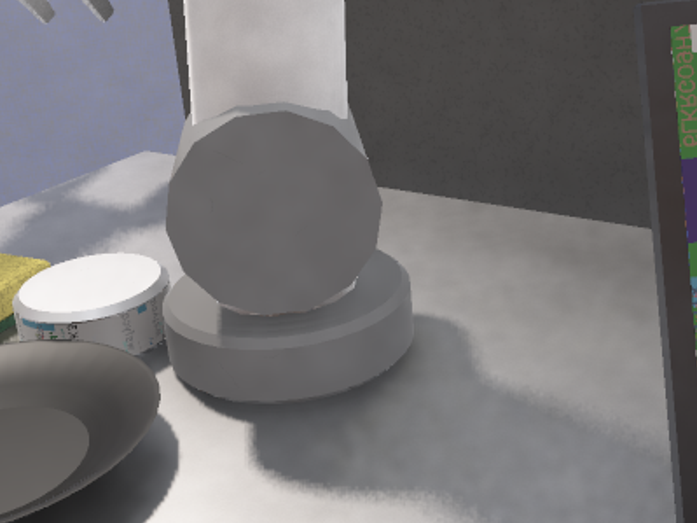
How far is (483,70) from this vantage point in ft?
2.48

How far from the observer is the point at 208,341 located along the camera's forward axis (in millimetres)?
490

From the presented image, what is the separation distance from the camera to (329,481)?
1.427 ft

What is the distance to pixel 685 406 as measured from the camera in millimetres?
360

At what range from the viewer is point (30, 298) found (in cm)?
54.9

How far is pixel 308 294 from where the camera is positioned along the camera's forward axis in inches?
19.00

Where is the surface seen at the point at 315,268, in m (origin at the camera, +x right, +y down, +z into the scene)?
(-0.015, 0.003, 0.478)

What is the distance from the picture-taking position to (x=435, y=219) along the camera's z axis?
0.70 m

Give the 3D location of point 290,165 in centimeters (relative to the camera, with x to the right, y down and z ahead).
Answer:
(-2.6, -4.3, 45.8)

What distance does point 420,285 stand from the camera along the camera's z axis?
23.75 inches

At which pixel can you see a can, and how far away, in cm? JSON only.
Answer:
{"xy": [96, 301], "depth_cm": 53.7}
